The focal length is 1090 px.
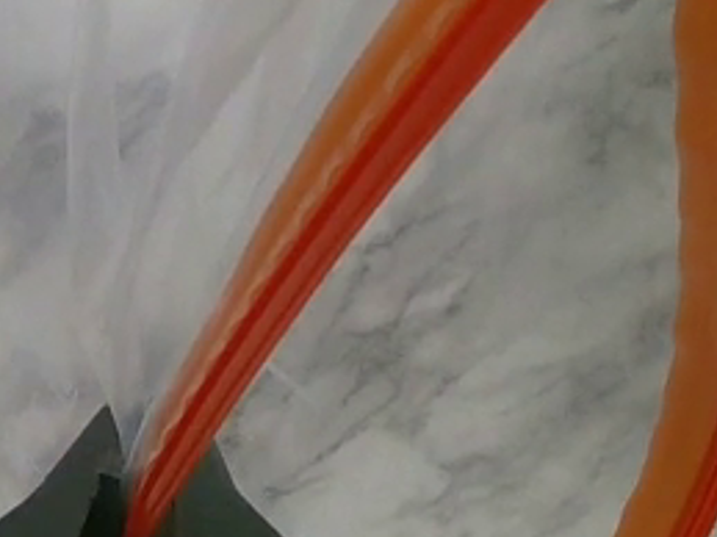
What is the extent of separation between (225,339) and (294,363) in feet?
0.622

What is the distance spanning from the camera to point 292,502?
0.292 m

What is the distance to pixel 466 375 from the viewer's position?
0.983 ft

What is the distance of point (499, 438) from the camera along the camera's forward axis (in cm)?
30.5

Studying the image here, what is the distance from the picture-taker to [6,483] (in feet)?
0.892

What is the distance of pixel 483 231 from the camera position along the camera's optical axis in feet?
0.967

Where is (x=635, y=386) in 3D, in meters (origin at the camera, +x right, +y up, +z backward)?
(0.075, -0.033, -0.313)

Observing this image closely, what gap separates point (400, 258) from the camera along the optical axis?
29.0cm

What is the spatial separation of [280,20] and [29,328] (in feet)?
0.329

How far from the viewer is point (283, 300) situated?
98mm

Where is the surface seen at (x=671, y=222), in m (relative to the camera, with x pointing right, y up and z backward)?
(0.083, 0.012, -0.308)

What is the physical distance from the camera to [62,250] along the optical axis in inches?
10.49

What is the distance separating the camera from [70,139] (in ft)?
0.863

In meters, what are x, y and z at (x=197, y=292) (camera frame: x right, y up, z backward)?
(-0.042, -0.006, -0.280)
